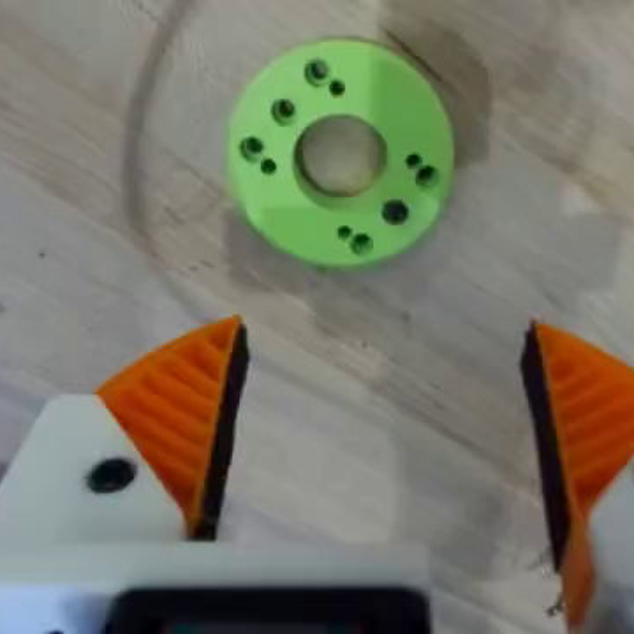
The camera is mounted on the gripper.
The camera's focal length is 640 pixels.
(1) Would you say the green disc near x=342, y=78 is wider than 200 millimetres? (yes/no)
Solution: no
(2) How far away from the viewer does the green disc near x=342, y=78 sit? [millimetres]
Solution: 237
